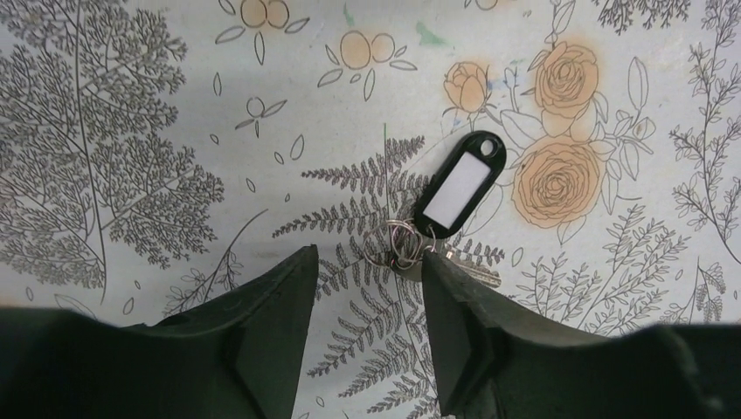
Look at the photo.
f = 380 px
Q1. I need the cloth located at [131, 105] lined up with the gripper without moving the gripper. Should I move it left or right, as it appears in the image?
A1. right

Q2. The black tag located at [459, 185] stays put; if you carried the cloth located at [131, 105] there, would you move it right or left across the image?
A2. right

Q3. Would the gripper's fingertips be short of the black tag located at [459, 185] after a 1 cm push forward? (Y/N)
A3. Y

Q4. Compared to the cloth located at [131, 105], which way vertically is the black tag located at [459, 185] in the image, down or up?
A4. down

